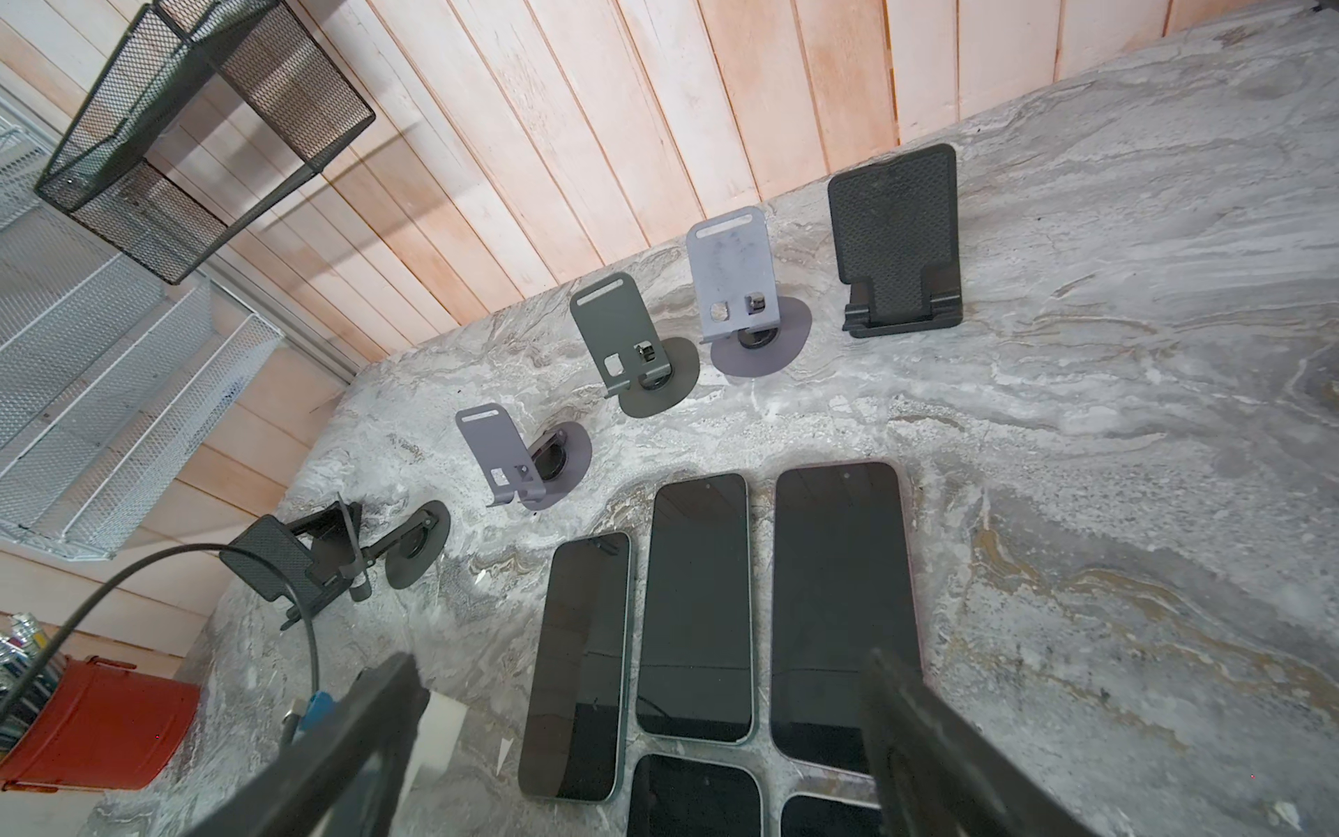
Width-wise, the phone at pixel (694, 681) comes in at 7.0 centimetres.
